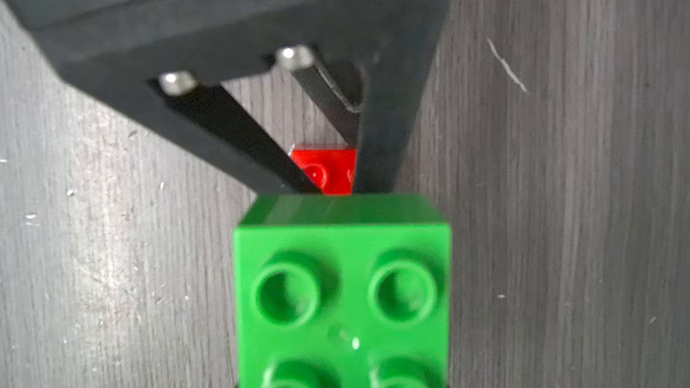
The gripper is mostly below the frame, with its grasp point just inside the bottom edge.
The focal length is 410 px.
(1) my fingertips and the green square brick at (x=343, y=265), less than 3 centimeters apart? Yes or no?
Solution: No
